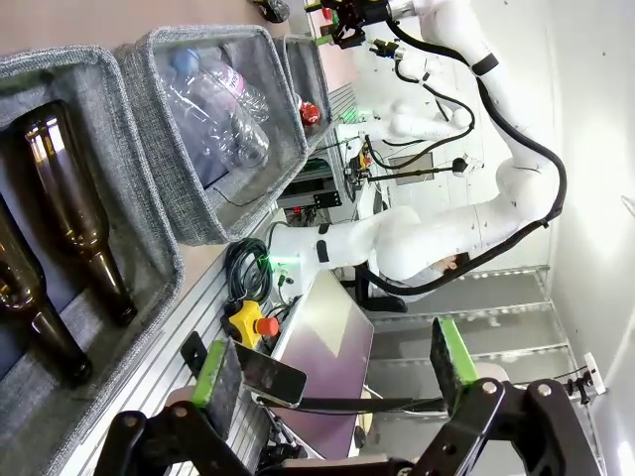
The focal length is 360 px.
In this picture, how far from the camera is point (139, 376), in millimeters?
About 472 mm from the camera.
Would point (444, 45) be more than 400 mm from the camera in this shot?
Yes
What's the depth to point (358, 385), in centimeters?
Estimated at 109.5 cm.
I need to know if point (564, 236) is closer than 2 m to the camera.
No
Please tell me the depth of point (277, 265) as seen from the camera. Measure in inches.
I'd estimate 35.0 in.
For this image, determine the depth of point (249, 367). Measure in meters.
I'd estimate 0.591 m.
